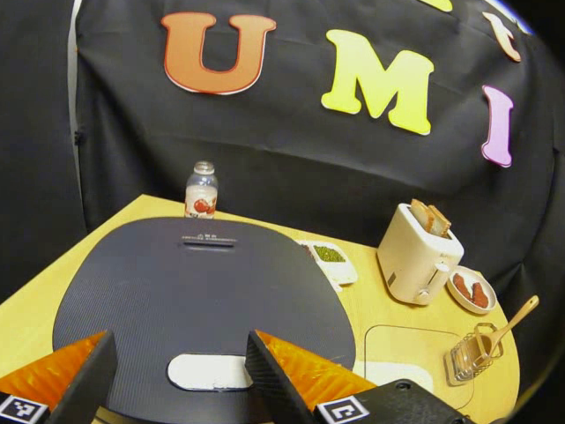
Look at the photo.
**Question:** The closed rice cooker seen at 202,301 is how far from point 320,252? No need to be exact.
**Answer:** ~0.45 m

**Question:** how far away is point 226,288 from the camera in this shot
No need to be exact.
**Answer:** ~0.20 m

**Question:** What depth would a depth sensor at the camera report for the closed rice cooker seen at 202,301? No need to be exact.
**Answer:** ~0.18 m

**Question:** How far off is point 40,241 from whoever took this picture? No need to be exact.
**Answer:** ~0.64 m

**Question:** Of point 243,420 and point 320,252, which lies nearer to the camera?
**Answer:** point 243,420

